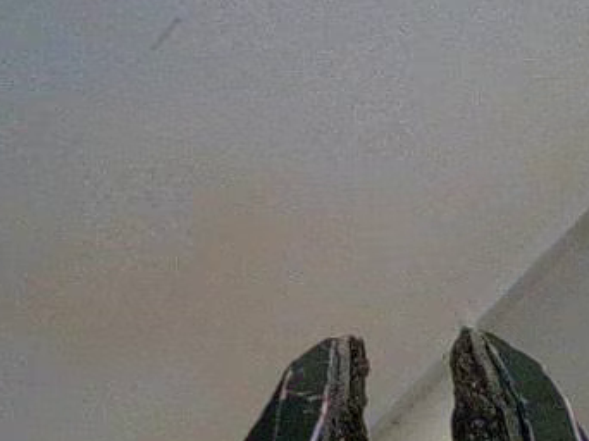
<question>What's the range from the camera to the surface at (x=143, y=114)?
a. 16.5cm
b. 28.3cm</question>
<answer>a</answer>
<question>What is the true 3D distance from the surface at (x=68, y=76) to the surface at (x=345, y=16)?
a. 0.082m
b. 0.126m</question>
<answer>a</answer>
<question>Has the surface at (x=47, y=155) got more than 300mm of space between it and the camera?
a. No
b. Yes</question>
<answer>a</answer>
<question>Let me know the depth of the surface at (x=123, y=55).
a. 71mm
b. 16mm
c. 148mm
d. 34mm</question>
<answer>c</answer>
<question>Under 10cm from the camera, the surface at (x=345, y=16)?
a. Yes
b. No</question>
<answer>b</answer>
